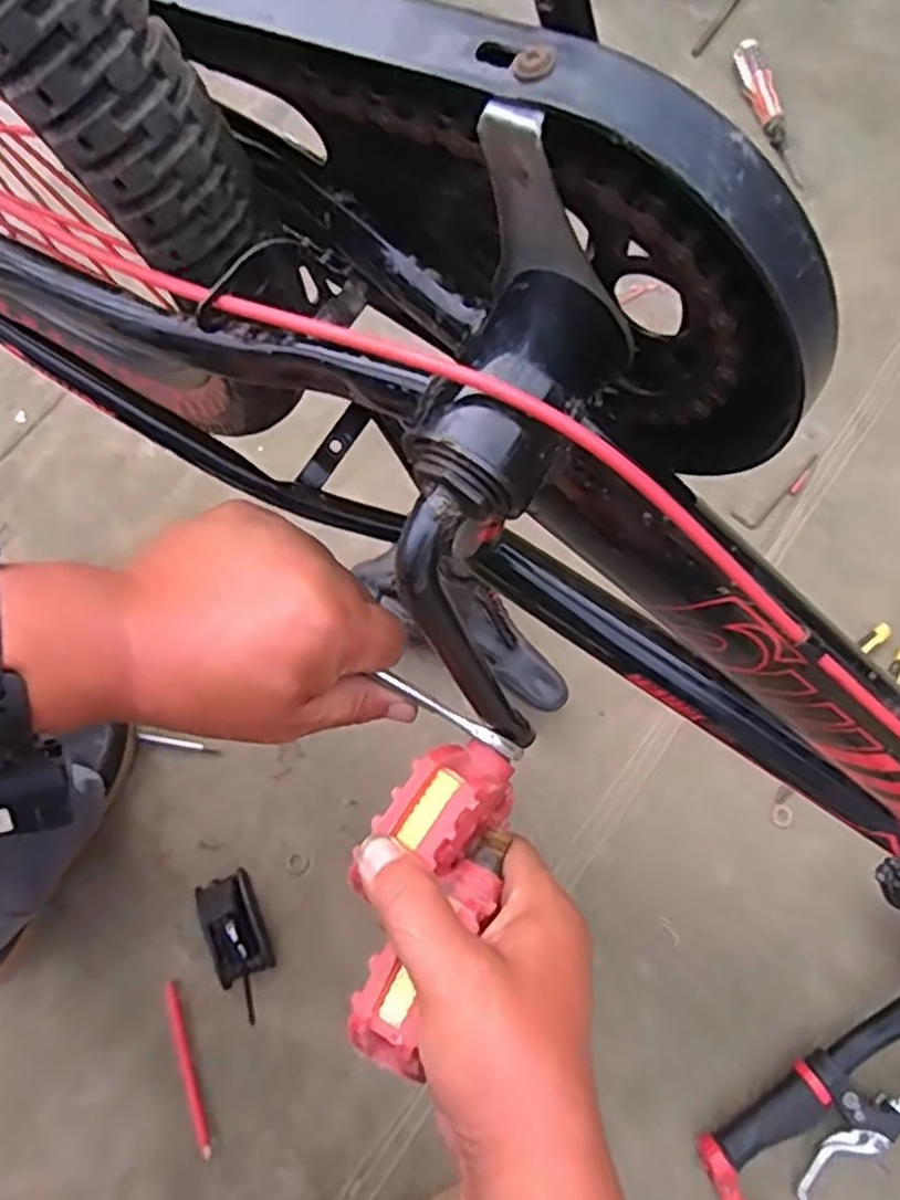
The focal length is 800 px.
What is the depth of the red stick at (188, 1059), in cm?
66.6
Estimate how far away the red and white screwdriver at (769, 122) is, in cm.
91.2
